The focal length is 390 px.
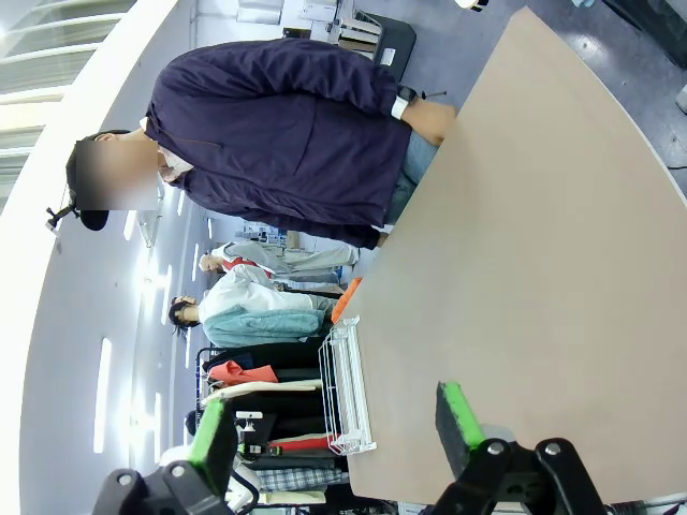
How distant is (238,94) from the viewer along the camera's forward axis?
0.771 meters

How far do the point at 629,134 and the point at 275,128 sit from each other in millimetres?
683

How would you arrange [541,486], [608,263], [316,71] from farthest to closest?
[316,71]
[608,263]
[541,486]

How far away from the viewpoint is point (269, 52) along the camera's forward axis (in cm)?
71.5

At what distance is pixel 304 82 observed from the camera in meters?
0.731

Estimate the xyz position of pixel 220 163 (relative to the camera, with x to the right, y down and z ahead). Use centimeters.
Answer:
(-26.6, -24.1, 84.3)

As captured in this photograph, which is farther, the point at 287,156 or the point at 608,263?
the point at 287,156

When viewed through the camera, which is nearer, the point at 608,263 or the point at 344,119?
the point at 608,263

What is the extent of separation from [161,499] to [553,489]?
4.10 inches

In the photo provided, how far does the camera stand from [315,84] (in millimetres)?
731

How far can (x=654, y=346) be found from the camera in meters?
0.280

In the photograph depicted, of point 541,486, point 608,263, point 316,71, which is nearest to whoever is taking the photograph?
point 541,486

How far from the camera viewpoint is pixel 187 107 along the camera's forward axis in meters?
0.778

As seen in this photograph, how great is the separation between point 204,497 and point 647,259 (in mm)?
404

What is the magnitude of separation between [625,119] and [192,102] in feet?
2.643

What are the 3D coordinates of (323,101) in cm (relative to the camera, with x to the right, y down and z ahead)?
(-3.0, -36.3, 79.2)

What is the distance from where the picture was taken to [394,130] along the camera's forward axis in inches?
32.01

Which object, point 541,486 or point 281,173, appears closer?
point 541,486

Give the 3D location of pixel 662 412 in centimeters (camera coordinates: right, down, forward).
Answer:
(30.3, 13.3, 25.5)

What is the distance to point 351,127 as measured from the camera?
80.7 cm

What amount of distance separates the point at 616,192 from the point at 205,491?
43.8 cm

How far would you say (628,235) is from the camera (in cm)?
32.2

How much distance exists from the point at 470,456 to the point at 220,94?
847 millimetres
